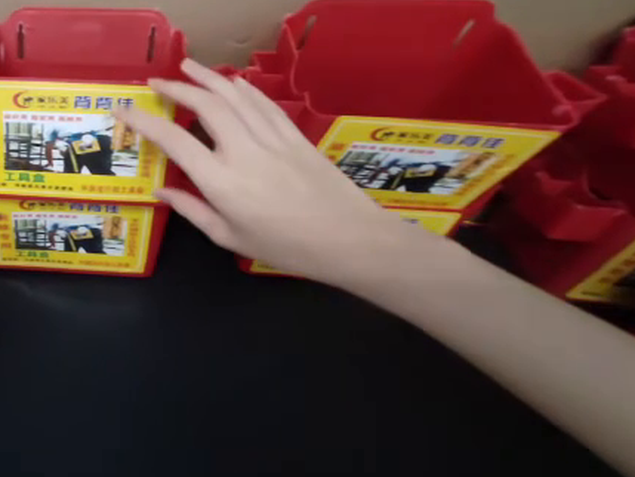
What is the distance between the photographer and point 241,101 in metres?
0.24

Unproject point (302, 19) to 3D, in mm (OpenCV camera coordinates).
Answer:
(6, -196, 335)

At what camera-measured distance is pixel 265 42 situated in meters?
0.38

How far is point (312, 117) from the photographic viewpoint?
314 millimetres

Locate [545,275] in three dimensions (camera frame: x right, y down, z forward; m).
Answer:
(0.161, 0.026, 0.538)

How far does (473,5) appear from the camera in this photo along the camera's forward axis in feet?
1.23

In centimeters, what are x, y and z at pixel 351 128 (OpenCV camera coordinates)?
(2.5, -8.4, 32.0)

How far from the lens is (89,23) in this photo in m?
0.30

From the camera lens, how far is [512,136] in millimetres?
358

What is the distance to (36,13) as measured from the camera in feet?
0.91

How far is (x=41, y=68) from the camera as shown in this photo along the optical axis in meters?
0.31

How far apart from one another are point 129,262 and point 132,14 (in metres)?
0.26

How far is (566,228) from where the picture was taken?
0.49 m
